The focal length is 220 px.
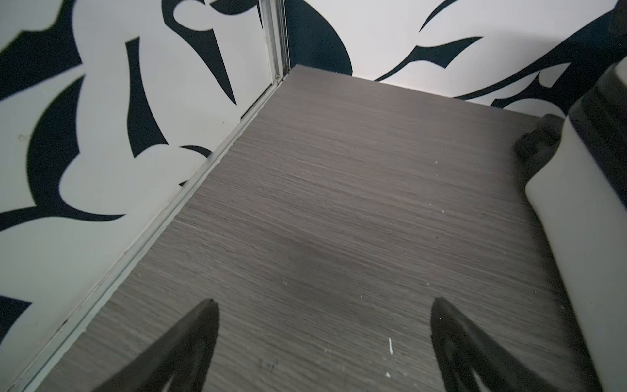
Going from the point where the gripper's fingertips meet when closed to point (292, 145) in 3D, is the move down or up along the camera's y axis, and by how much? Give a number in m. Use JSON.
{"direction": "up", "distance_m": 0.110}

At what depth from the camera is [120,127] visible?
23.0 cm

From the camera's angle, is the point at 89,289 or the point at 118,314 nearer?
the point at 118,314

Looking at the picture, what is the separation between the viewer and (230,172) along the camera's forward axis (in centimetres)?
29.3

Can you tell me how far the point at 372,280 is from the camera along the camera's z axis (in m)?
0.21

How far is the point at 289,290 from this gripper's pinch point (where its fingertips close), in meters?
0.12

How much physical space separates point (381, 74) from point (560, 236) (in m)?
0.36

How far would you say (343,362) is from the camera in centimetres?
17.3

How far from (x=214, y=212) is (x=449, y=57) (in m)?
0.44

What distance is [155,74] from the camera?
252 mm

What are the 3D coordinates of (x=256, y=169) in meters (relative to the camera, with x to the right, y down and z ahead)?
(-0.085, -0.023, 0.296)

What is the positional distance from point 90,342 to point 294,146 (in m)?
0.27

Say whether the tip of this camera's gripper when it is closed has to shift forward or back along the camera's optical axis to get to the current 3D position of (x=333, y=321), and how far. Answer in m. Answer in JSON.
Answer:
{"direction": "forward", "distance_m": 0.095}

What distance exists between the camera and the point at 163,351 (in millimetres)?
71

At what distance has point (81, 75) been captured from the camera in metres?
0.19

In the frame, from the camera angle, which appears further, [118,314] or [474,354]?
[118,314]

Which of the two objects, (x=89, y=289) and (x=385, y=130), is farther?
(x=385, y=130)

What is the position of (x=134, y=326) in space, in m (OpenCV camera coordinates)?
(-0.160, 0.111, 0.189)

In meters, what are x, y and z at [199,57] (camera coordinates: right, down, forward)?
(-0.165, -0.167, 0.300)

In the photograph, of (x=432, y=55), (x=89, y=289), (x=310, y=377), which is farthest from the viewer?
(x=432, y=55)

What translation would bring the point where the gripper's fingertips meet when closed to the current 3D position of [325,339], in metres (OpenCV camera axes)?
(0.005, 0.066, 0.087)

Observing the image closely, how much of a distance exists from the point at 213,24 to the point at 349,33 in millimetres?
234

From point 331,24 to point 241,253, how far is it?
40.5 centimetres

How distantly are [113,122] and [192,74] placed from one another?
0.12 meters

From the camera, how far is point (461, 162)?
0.998 ft

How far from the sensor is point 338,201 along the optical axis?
0.864ft

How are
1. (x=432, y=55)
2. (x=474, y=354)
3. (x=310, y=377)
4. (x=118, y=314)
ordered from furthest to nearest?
(x=432, y=55)
(x=118, y=314)
(x=310, y=377)
(x=474, y=354)
